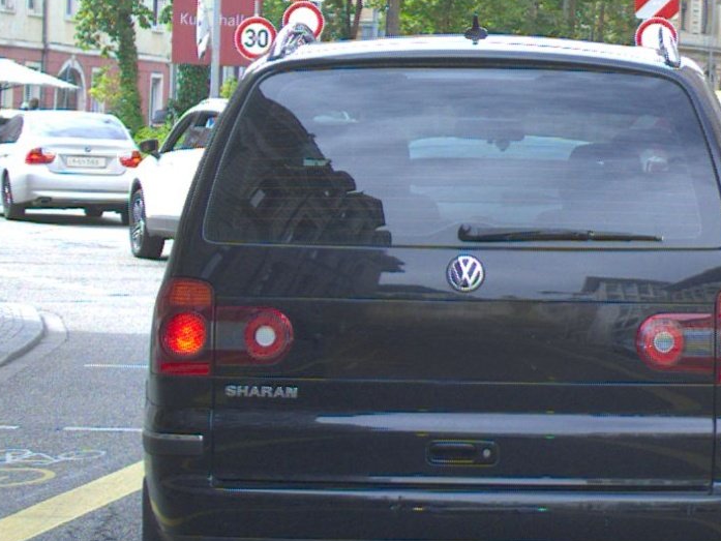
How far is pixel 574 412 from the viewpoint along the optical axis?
8810mm

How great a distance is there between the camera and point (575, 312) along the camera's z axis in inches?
347

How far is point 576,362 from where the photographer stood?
885 cm

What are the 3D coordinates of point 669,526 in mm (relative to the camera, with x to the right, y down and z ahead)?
(767, 630, 8790)

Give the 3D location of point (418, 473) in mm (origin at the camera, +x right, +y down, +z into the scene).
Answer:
(145, 501, 8828)

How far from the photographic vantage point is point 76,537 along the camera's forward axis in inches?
502

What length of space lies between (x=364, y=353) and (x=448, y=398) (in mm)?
238

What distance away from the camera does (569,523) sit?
8827 millimetres

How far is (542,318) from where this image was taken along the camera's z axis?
28.3 ft

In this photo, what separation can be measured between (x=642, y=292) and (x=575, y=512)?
0.57m

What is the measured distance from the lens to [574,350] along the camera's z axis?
8.86 meters

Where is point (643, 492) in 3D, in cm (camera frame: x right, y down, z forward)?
(70, 55, 878)

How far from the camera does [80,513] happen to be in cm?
1351

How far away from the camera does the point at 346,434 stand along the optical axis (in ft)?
29.0

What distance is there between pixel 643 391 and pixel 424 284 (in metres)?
0.63

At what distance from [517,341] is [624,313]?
276 millimetres

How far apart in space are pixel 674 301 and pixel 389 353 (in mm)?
725
